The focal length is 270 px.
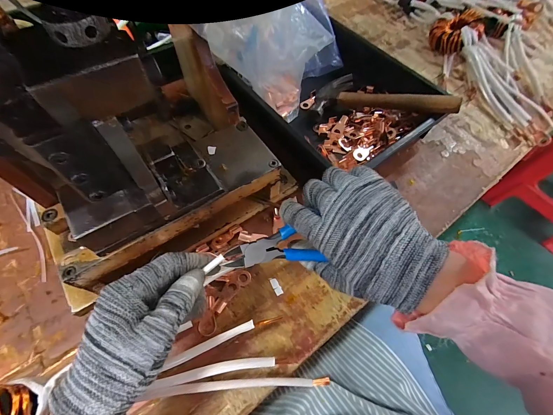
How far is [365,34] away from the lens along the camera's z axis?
1.950 feet

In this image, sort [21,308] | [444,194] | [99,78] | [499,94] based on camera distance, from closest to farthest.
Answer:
1. [99,78]
2. [21,308]
3. [444,194]
4. [499,94]

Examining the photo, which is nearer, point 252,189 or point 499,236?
point 252,189

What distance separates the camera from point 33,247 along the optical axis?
13.38 inches

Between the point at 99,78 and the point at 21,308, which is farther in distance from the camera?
the point at 21,308

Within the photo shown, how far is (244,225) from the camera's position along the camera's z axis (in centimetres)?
37.3

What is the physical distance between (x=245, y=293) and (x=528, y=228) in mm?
1298

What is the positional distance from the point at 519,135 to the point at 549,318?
413 millimetres

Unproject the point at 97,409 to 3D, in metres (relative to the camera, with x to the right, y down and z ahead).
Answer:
(-0.106, 0.120, 0.161)

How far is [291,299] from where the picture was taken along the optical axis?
12.93 inches

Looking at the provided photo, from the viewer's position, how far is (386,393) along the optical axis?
1.344 feet

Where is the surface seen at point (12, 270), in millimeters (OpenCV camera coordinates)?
(-319, 76, 329)

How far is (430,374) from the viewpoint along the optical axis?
1.479 feet

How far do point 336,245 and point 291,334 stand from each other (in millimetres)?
162

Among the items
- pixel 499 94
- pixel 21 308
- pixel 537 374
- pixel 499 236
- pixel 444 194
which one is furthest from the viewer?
pixel 499 236

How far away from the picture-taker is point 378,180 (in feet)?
0.727

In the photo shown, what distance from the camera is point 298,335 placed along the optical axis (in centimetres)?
31.0

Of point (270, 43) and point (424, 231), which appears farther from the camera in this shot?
point (270, 43)

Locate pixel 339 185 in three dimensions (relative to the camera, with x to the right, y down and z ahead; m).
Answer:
(0.051, -0.018, 0.221)

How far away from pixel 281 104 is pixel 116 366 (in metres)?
0.413

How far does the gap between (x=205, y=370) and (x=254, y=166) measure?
0.213m

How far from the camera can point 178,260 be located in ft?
0.709

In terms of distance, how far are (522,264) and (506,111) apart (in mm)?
944
